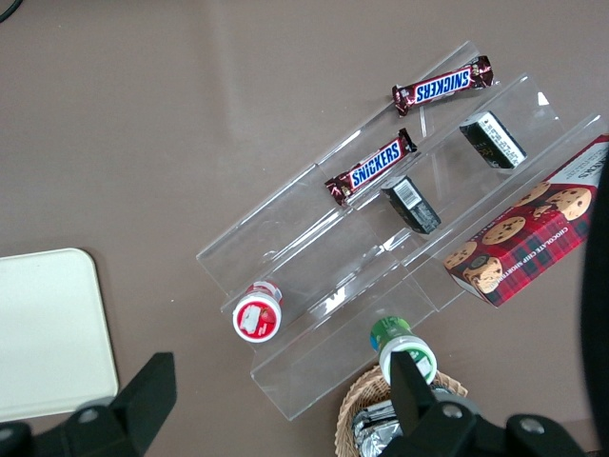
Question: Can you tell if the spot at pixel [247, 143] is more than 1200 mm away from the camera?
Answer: No

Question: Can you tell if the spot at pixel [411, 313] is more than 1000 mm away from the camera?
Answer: No

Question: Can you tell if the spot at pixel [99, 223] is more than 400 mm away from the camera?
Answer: Yes

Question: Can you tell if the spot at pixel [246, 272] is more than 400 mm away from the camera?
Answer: Yes

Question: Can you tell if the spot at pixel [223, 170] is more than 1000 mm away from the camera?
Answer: No

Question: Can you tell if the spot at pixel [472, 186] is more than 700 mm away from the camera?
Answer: No

